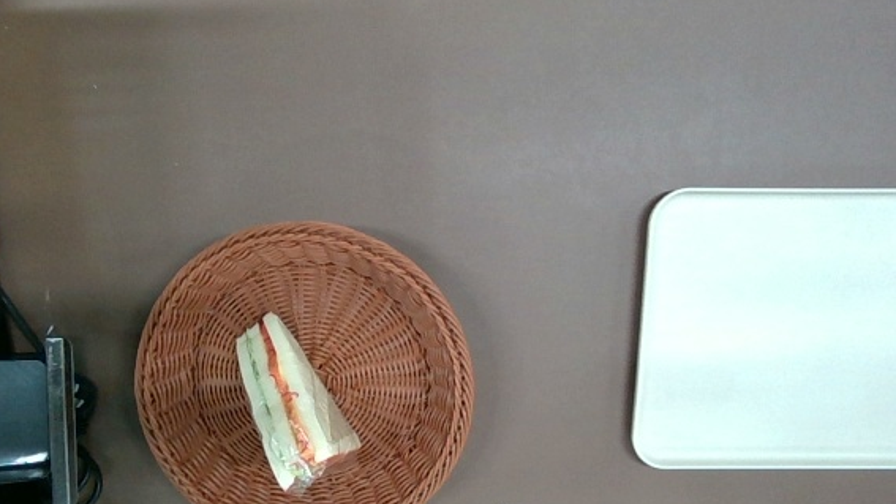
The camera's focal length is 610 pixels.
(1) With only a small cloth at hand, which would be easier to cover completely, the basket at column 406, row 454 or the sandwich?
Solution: the sandwich
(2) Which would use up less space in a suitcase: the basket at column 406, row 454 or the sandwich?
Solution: the sandwich
